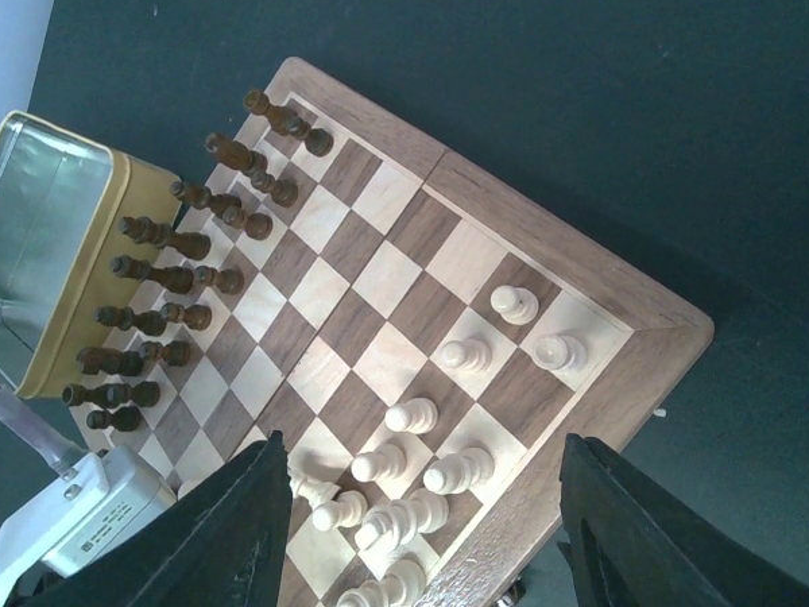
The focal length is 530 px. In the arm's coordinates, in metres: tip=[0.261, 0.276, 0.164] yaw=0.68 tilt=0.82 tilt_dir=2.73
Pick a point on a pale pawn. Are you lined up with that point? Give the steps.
Pale pawn: at (467, 468)
Spot straight below the gripper: (582, 439)
Error right in the image ≈ -0.035 m
Error up in the image ≈ -0.009 m
Image right, in the arm's axes = (cos(yaw), sin(yaw)) = (cos(0.68), sin(0.68)) = (0.778, 0.629)
Image up, in the arm's axes = (-sin(yaw), cos(yaw)) = (-0.629, 0.778)
Move = error right × image right + error up × image up = -0.035 × (0.778, 0.629) + (-0.009) × (-0.629, 0.778) = (-0.022, -0.029) m
New position = tip + move = (0.261, 0.276) + (-0.022, -0.029) = (0.239, 0.247) m
Distance to move = √((-0.022)² + (-0.029)²) = 0.036 m
Lined up (within 0.02 m)? 0.036 ≥ 0.02, so no
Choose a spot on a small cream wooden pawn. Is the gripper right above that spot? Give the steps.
Small cream wooden pawn: at (513, 302)
Spot straight below the gripper: (582, 439)
Error right in the image ≈ -0.013 m
Error up in the image ≈ 0.053 m
Image right, in the arm's axes = (cos(yaw), sin(yaw)) = (cos(0.68), sin(0.68)) = (0.778, 0.629)
Image up, in the arm's axes = (-sin(yaw), cos(yaw)) = (-0.629, 0.778)
Move = error right × image right + error up × image up = -0.013 × (0.778, 0.629) + 0.053 × (-0.629, 0.778) = (-0.043, 0.033) m
New position = tip + move = (0.261, 0.276) + (-0.043, 0.033) = (0.218, 0.309) m
Distance to move = √((-0.043)² + 0.033²) = 0.054 m
Lined up (within 0.02 m)? 0.054 ≥ 0.02, so no
